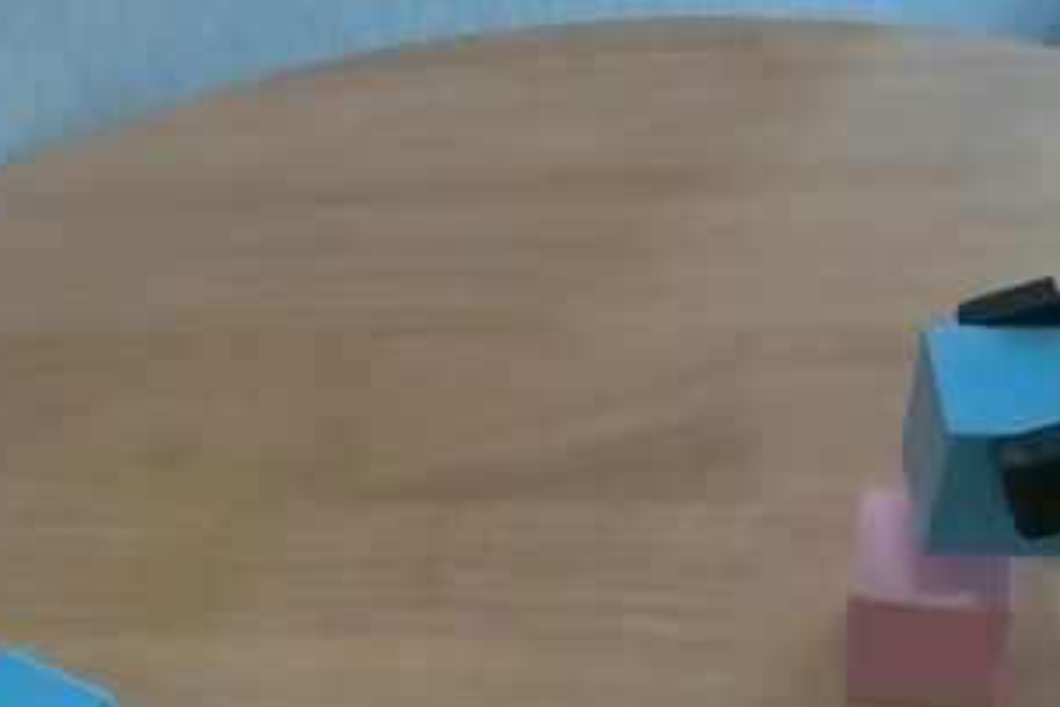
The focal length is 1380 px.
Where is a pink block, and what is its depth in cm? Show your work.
Location: (925, 617)
Opposite edges: (853, 595), (1009, 615)
Size in the image = sqrt((1009 - 853)^2 + (615 - 595)^2) = 157 px
Real size: about 2.8 cm
Distance from the camera = focal length * real size / size in the image = 1380 * 2.8 / 157 = 24.6 cm
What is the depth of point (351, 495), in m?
0.348
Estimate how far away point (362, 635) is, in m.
0.307
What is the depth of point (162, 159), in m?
0.519
